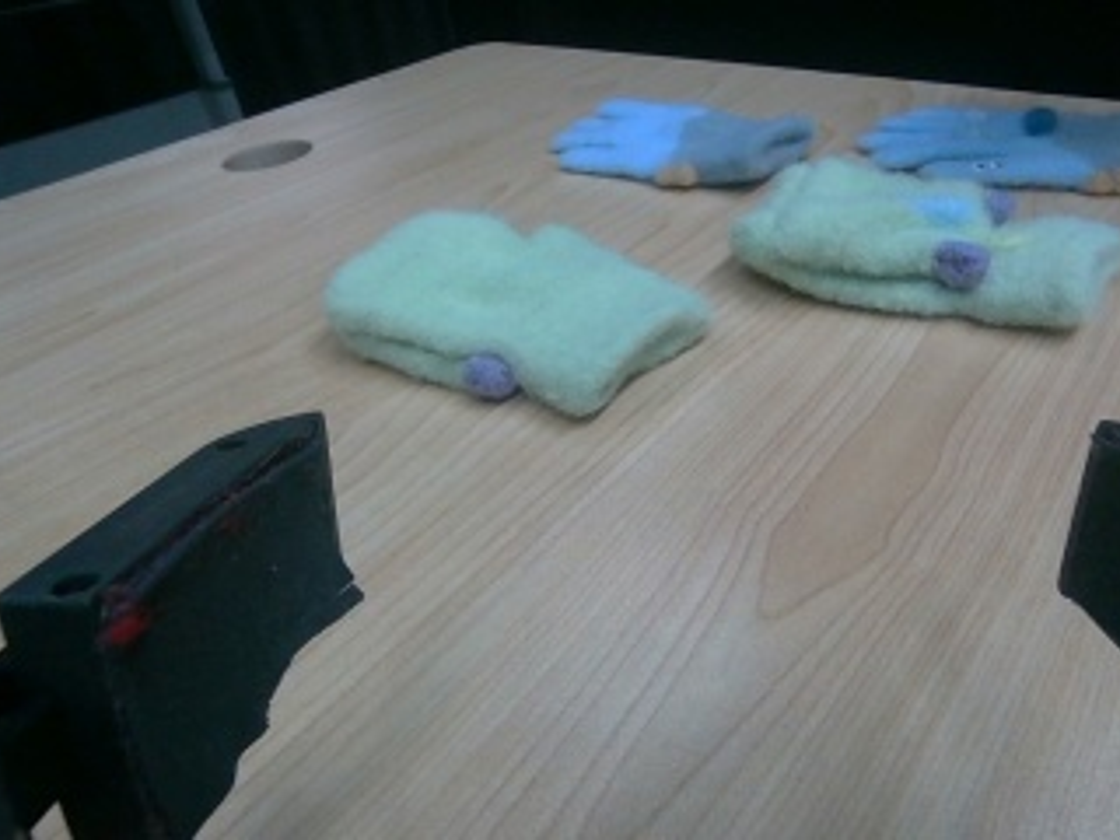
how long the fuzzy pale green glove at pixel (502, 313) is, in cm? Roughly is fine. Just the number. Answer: 11
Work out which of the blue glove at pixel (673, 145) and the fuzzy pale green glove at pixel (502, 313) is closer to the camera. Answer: fuzzy pale green glove
